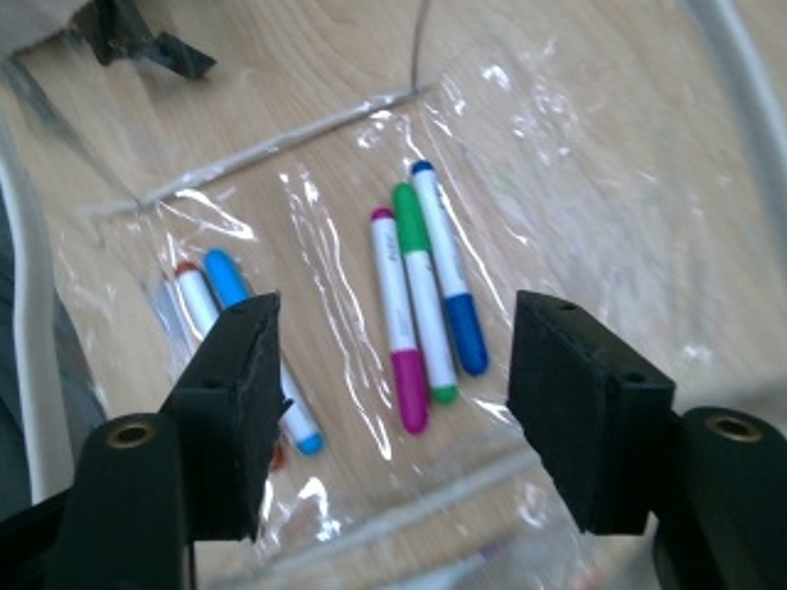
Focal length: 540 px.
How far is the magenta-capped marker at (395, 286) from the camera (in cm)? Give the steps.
Real size ≈ 13.4 cm
Edge pixels: (383, 207), (418, 433)
Size in the image = √((418 − 383)² + (433 − 207)²) = 229 px
Distance = focal length × real size ÷ size in the image = 540 × 13.4 ÷ 229 = 31.6 cm
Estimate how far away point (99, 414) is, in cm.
32.2
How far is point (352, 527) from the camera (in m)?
0.292
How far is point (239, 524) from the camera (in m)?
0.072
